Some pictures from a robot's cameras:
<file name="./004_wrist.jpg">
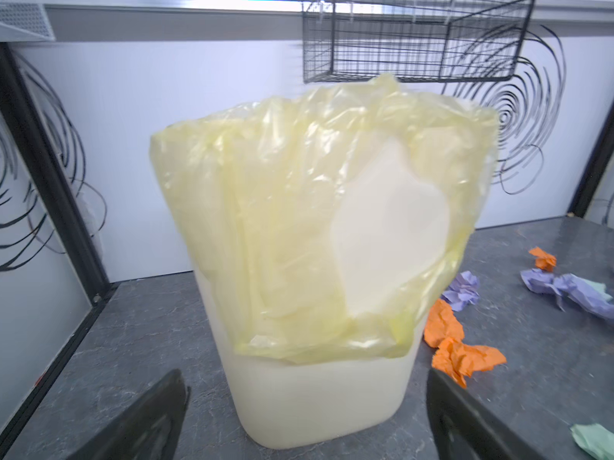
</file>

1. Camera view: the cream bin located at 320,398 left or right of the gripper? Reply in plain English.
The side of the gripper that the cream bin located at 320,398 is on is the right.
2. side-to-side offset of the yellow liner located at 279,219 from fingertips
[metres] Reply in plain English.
The off-center distance of the yellow liner located at 279,219 from the gripper centerline is 0.012 meters left.
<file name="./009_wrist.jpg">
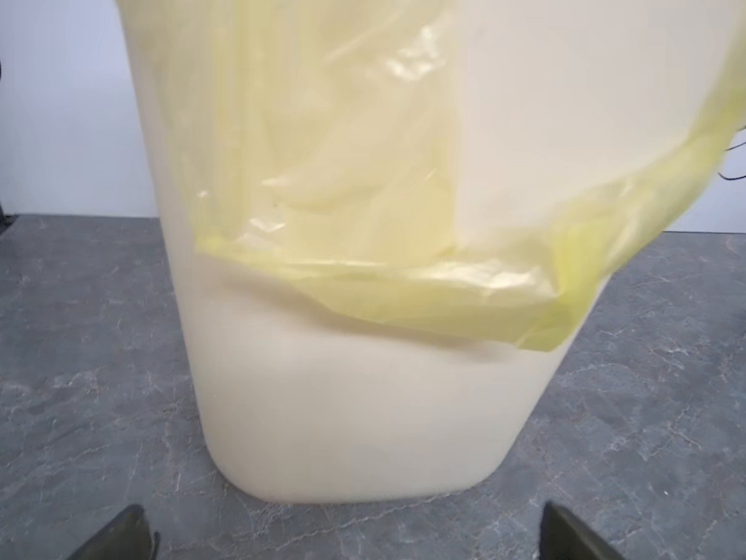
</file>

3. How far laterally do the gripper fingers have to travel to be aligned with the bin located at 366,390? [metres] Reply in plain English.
The lateral shift required before the jaws line up with the bin located at 366,390 is 0.009 meters right.
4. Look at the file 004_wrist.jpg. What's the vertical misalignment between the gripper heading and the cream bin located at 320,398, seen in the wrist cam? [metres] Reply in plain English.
The up/down offset of the cream bin located at 320,398 from the tool axis, in the end effector's frame, is 0.116 meters down.
